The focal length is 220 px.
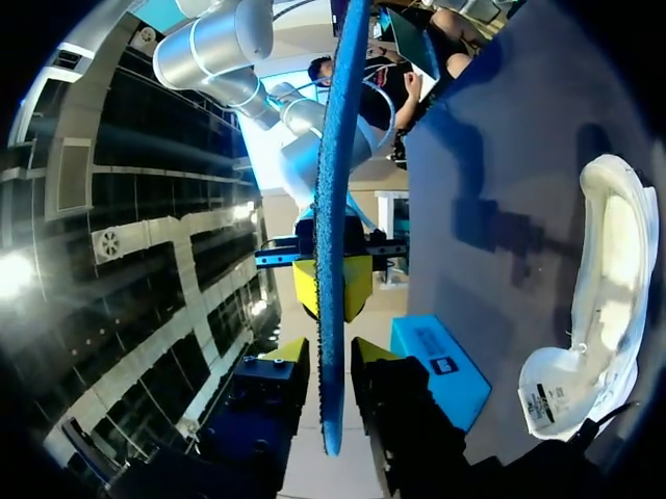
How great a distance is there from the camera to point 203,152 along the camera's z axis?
4.891 m

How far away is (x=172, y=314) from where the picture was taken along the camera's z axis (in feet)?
12.899

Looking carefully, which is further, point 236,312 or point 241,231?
point 241,231

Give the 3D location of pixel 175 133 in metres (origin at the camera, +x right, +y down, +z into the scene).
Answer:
(-3.878, -3.016, 3.839)

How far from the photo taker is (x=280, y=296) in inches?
105.42

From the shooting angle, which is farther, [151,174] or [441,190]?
[151,174]

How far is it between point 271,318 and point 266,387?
813.7cm

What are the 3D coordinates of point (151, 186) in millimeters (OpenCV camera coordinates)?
(-4011, -1519, 3526)

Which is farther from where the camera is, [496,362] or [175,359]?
[175,359]

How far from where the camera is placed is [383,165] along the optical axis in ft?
6.303

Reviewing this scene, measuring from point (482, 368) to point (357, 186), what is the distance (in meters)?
1.975

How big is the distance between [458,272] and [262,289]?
7739 millimetres

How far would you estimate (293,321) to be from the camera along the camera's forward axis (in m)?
2.640

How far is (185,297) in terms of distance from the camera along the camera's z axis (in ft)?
14.560

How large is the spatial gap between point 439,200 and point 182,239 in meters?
5.576

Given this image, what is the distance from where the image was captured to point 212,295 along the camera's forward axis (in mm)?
5364

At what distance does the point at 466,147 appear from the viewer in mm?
376

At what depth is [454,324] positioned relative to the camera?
487 mm

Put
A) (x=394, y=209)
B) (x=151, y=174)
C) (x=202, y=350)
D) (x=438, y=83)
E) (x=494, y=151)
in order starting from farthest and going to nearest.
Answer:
(x=202, y=350), (x=151, y=174), (x=394, y=209), (x=438, y=83), (x=494, y=151)

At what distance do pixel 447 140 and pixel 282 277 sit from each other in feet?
7.746

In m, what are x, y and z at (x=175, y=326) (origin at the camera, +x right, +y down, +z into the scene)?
(-3.582, 1.668, 3.945)

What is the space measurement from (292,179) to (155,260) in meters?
5.066

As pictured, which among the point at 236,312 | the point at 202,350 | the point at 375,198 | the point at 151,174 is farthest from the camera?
the point at 236,312
